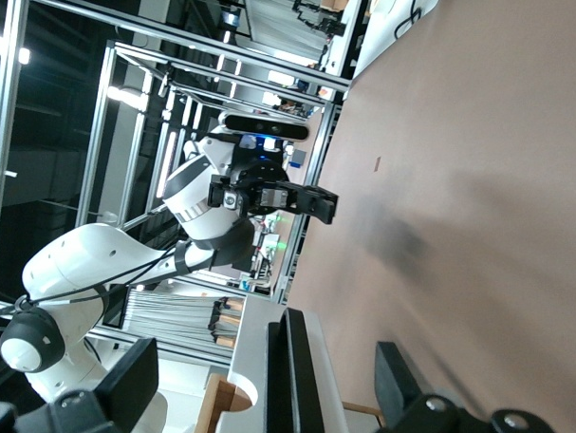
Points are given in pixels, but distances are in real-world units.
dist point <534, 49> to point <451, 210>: 16.3 centimetres
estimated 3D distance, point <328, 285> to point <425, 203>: 44.0 centimetres
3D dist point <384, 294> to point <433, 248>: 12.9 centimetres
